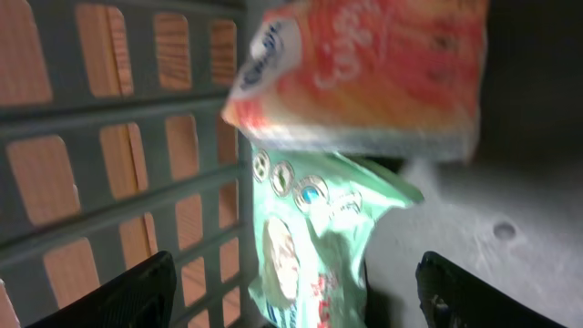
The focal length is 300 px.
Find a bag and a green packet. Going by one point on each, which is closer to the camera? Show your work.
Bag: pixel (357, 83), depth ~ 7.3 cm
Green packet: pixel (324, 194), depth ~ 10.5 cm
Depths: 7.3 < 10.5
Closer: bag
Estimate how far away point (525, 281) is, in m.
0.110
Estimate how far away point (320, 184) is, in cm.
10.5
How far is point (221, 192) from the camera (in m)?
0.144
